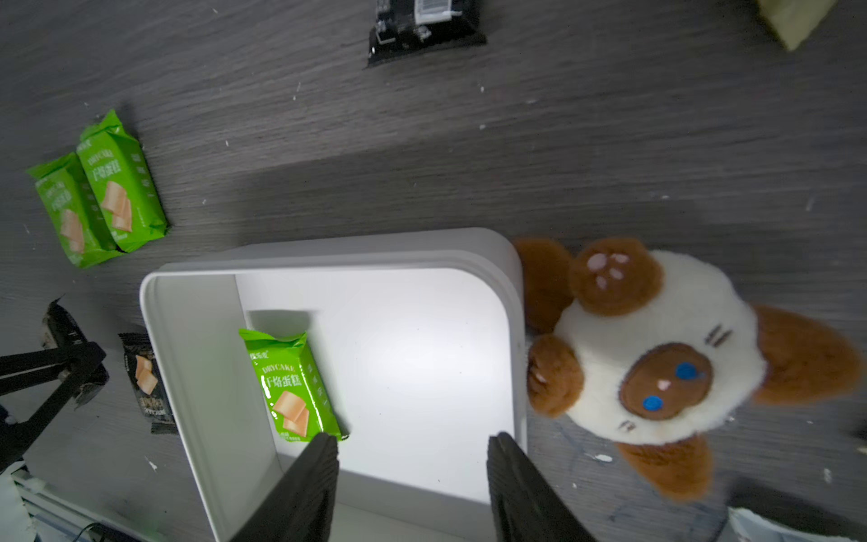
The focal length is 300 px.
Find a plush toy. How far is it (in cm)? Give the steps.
Position in the image: (654, 351)
Edges: (616, 445), (711, 265)
Size in pixels = √((711 - 616)² + (445 - 265)²) = 204 px
Physical size ≈ 7.2 cm
Distance from the camera = focal length · physical size / size in pixels = 300 · 7.2 / 204 = 10.6 cm
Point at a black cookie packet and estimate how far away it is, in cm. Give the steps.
Position in the image: (140, 360)
Edges: (131, 333), (161, 433)
Size in pixels = √((161 - 131)² + (433 - 333)²) = 104 px
Physical size ≈ 8.8 cm
Distance from the camera = focal length · physical size / size in pixels = 300 · 8.8 / 104 = 25.4 cm
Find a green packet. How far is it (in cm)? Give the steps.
Position in the image: (284, 366)
Edges: (264, 395), (319, 373)
Size in pixels = √((319 - 264)² + (395 - 373)²) = 59 px
Physical size ≈ 3.9 cm
Distance from the camera = focal length · physical size / size in pixels = 300 · 3.9 / 59 = 19.8 cm
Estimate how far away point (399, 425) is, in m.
0.190
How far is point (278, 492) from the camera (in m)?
0.072
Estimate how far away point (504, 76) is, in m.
0.130
